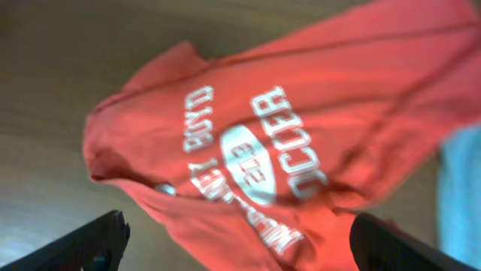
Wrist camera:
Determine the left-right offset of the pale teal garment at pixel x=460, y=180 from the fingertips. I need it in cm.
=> right by 30.3
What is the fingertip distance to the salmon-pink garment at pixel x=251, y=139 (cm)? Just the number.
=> 27.5
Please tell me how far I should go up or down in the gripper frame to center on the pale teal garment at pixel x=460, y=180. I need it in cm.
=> down by 12.3
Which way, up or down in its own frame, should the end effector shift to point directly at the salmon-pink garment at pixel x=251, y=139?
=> down
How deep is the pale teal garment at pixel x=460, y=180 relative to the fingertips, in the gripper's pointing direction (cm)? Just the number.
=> 20.6
